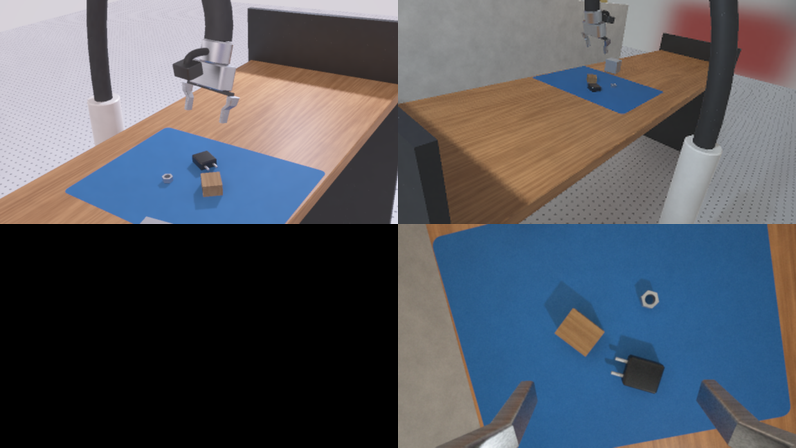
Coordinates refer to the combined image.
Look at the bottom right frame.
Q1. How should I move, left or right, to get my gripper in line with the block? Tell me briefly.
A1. left

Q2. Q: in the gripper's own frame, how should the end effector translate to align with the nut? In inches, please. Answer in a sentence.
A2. Move the gripper 2.4in to the right and 0.8in up.

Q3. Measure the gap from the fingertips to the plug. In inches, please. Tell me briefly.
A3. 5.0in in a straight line.

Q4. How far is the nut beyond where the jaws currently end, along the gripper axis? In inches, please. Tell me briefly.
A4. Around 5.6in forward.

